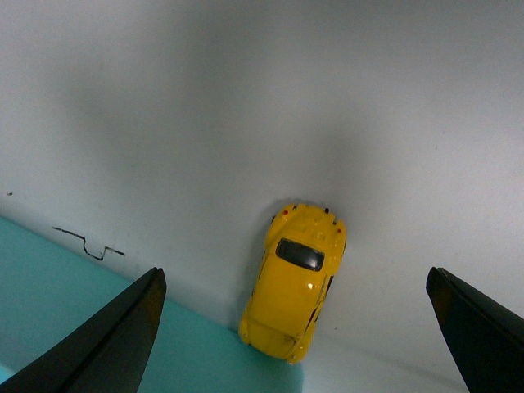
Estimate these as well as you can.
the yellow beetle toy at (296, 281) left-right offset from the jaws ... right: 0.9 cm
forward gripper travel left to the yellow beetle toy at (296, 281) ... 4.8 cm
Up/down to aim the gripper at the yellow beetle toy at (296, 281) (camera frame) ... down
